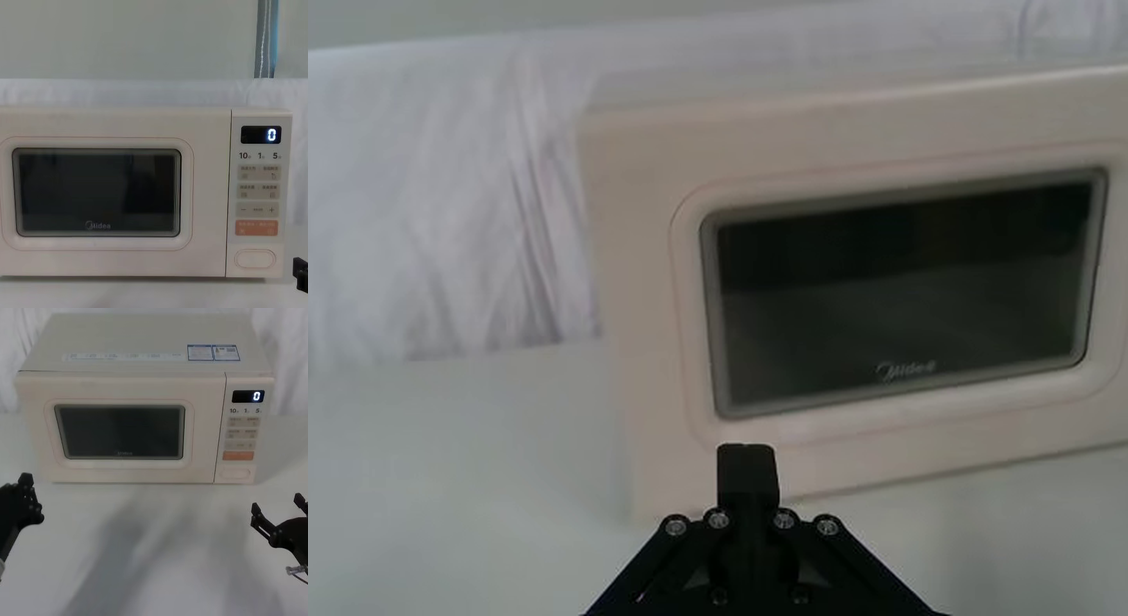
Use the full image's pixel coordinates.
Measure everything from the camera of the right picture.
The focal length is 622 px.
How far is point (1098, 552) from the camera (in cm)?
33.4
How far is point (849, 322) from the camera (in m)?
0.347
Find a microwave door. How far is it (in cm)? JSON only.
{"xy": [906, 289], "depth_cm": 34.6}
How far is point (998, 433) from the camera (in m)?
0.380
